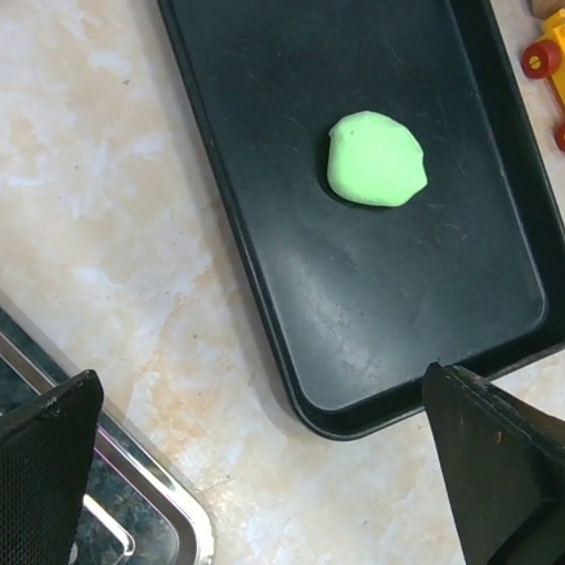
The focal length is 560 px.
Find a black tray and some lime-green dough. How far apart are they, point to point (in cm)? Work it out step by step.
Black tray: pixel (413, 286), depth ≈ 39.2 cm
Lime-green dough: pixel (375, 151), depth ≈ 36.5 cm
Gap across the image ≈ 9.3 cm
Depth gap = 39.2 − 36.5 = 2.7 cm
Total distance = √(gap across the image² + depth gap²) = √(9.3² + 2.7²) = 9.7 cm
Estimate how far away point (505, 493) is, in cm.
10.2
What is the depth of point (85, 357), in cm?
32.5
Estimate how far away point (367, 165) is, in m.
0.36
